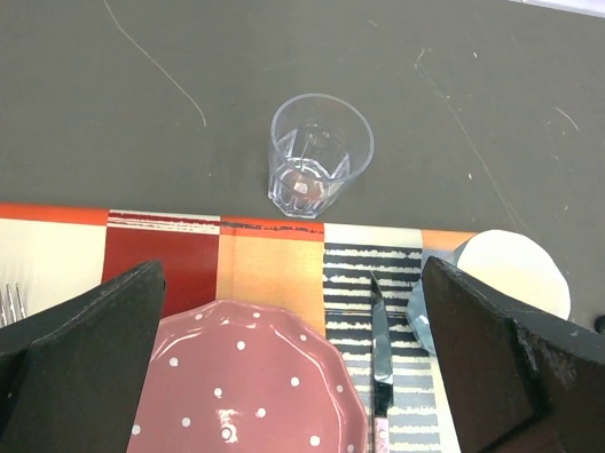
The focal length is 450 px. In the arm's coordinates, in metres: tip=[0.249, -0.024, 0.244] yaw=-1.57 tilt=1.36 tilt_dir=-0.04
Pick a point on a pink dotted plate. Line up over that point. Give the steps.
Pink dotted plate: at (251, 404)
Going straight down, the gripper lands at: (240, 370)
Offset right in the picture ~ 0.010 m
Offset up in the picture ~ -0.024 m
Picture right, in the arm's axes = (cos(yaw), sin(yaw)) = (cos(-1.57), sin(-1.57)) = (0.001, -1.000)
Picture up, in the arm's axes = (-sin(yaw), cos(yaw)) = (1.000, 0.001)
Move = offset right * picture right + offset up * picture up = 0.010 * (0.001, -1.000) + (-0.024) * (1.000, 0.001) = (-0.024, -0.010) m
New position = tip + move = (0.249, -0.024) + (-0.024, -0.010) = (0.225, -0.034) m
Length of the move = sqrt((-0.024)**2 + (-0.010)**2) = 0.026 m
Already lined up (within 0.02 m)? 0.026 >= 0.02, so no
